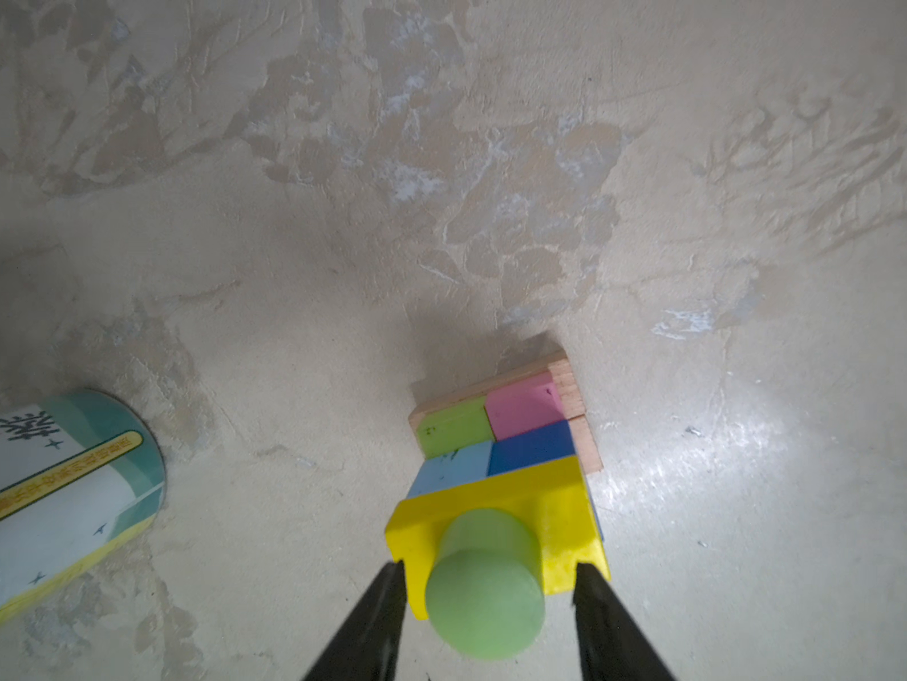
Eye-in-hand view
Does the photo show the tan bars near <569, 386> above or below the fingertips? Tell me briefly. In the photo, the tan bars near <569, 386> is above the fingertips.
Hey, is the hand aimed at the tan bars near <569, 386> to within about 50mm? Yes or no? yes
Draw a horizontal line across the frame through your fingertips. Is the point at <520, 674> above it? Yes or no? No.
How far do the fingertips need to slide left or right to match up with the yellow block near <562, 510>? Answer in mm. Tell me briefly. For the yellow block near <562, 510>: 21mm to the right.
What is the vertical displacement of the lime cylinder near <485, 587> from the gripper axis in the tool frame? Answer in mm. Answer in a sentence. It's 7mm down.
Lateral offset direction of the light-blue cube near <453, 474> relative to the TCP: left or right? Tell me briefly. From what I can see, left.
